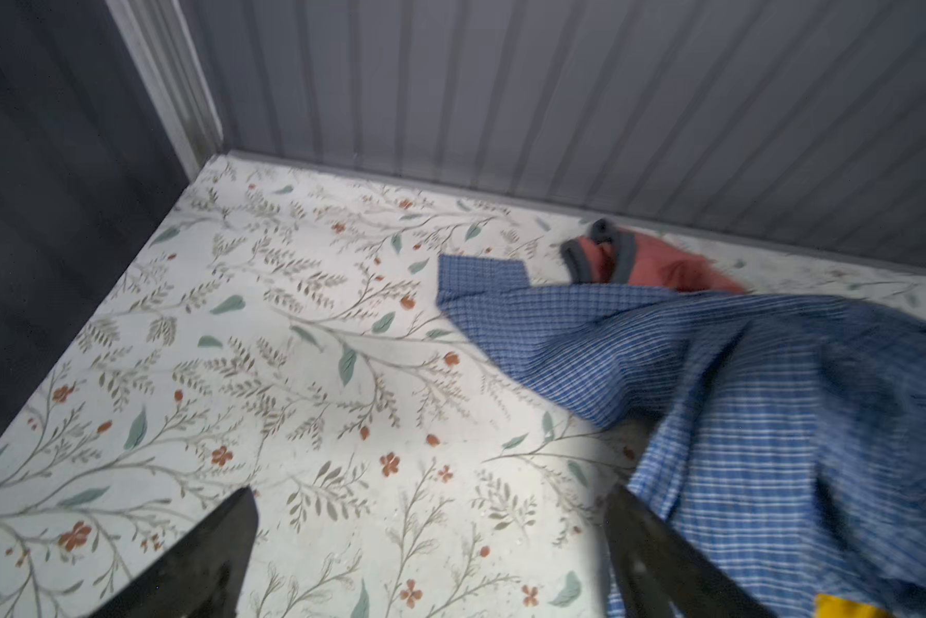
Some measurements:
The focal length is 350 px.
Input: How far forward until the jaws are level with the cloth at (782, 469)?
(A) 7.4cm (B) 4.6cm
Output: A
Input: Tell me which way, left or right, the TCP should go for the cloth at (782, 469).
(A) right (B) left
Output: A
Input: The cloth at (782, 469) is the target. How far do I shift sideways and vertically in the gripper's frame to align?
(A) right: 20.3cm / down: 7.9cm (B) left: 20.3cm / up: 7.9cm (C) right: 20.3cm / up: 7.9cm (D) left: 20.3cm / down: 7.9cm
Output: A
